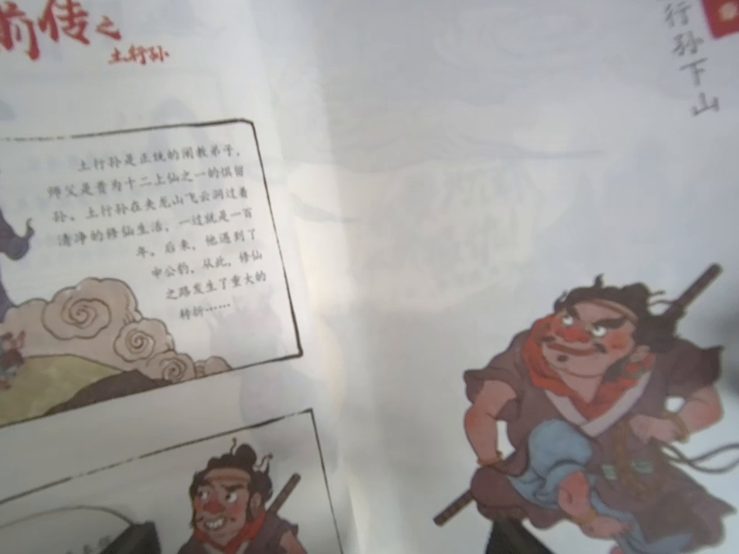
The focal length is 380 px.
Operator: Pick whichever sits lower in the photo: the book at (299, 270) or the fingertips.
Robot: the fingertips
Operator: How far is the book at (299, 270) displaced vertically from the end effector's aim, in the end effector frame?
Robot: up: 4.4 centimeters
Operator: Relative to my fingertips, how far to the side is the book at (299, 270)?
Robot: left: 1.0 centimeters
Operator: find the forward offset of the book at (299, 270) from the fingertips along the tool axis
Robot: approx. 5.5 centimeters
